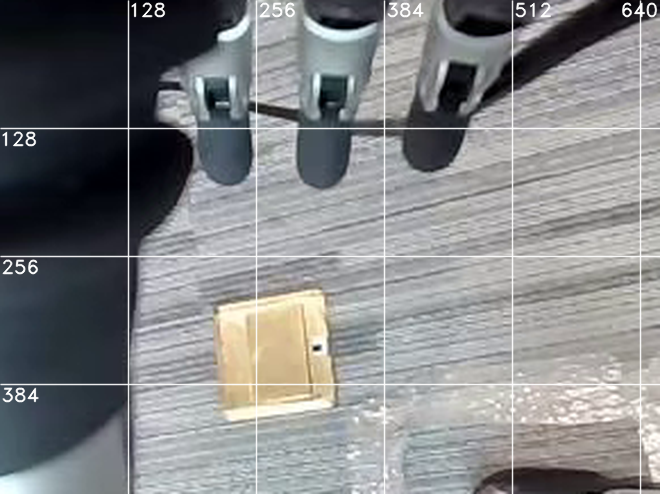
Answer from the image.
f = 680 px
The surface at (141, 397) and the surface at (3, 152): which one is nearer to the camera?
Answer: the surface at (3, 152)
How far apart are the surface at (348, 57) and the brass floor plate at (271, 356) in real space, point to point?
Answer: 0.547 metres
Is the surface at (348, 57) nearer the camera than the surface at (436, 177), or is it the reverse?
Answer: the surface at (348, 57)
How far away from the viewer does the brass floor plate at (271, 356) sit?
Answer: 0.669 metres
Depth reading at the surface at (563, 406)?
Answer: 0.586 metres
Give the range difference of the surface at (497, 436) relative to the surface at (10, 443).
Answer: 0.533 metres
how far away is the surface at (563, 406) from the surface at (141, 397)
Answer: 0.413 metres
